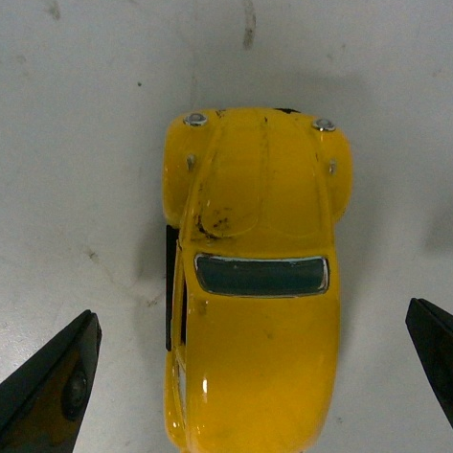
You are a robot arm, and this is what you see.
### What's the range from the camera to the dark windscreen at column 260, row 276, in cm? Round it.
It's about 8 centimetres away.

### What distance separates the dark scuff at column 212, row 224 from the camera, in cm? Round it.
The dark scuff at column 212, row 224 sits about 8 centimetres away.

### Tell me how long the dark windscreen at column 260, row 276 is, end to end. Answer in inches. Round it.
1 inch end to end.

